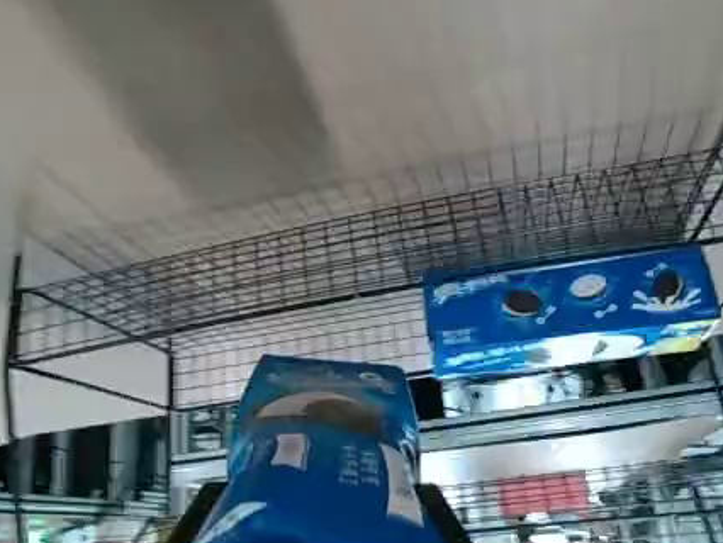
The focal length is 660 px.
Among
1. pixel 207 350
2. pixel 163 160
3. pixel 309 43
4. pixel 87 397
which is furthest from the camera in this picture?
pixel 87 397

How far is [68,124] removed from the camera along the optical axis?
0.887 ft

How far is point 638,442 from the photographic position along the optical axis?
1403mm

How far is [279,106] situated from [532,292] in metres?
0.206

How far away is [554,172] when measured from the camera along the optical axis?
1.111 ft

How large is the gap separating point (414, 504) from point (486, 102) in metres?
0.204

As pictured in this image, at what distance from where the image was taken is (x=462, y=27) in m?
0.240

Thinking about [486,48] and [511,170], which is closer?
[486,48]

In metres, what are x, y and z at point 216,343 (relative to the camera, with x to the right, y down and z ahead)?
(-0.116, 0.058, 0.527)

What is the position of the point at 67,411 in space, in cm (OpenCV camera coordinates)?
(-31.9, 15.2, 71.1)

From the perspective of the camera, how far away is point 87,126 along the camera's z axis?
10.73 inches

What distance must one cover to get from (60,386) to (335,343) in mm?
274

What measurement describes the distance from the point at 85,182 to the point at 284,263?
13.2 centimetres

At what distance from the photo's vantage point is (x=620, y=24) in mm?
245

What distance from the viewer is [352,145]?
0.302 m

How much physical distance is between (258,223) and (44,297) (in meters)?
0.145

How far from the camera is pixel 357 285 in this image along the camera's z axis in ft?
1.466

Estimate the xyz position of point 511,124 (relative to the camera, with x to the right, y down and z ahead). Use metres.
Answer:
(0.068, -0.067, 0.298)

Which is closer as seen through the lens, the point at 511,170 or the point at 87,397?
the point at 511,170

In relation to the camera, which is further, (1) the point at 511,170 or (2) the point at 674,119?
(1) the point at 511,170

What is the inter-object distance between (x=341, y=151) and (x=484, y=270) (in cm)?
14.6

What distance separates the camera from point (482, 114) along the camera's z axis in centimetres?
29.0

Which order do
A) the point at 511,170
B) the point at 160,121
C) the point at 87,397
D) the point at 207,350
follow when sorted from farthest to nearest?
the point at 87,397
the point at 207,350
the point at 511,170
the point at 160,121
